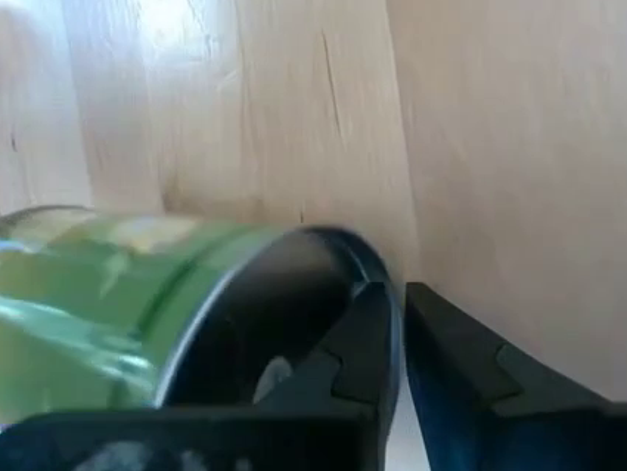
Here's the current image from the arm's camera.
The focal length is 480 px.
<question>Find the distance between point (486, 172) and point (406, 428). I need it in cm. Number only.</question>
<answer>6</answer>
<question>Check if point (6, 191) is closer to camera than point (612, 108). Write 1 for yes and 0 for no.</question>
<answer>0</answer>
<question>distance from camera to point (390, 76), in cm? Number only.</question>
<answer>11</answer>
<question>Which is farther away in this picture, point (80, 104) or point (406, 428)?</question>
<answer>point (80, 104)</answer>
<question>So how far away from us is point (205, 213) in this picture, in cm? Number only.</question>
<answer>16</answer>
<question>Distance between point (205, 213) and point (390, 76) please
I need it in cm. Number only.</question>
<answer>8</answer>
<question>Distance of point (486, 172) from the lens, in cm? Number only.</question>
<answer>10</answer>
